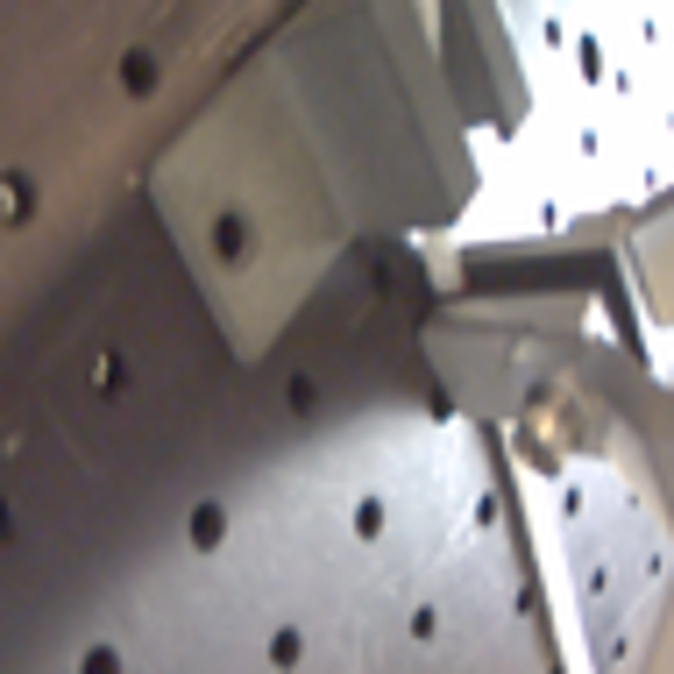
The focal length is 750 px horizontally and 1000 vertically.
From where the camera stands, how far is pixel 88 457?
106 mm

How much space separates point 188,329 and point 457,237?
65 mm

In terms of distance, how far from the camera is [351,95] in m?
0.114

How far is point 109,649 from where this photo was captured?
112 millimetres

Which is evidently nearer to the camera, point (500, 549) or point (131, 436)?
point (131, 436)

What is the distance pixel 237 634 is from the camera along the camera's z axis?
0.405 feet

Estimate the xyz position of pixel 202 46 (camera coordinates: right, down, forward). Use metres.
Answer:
(-0.022, -0.035, 0.116)

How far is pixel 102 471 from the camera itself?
4.23 inches

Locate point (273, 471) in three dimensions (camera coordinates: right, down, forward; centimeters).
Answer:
(-1.1, 1.7, 12.7)

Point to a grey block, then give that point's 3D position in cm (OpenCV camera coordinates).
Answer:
(315,131), at (-0.4, -2.6, 12.5)

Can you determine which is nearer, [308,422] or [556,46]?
[308,422]

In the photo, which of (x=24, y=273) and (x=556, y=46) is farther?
(x=556, y=46)

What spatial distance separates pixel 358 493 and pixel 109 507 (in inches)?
1.95

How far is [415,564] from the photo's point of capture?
150mm

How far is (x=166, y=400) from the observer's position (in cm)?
11.4

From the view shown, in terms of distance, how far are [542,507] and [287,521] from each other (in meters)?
0.077

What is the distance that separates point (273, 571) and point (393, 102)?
0.063 meters

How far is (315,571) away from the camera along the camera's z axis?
134 millimetres
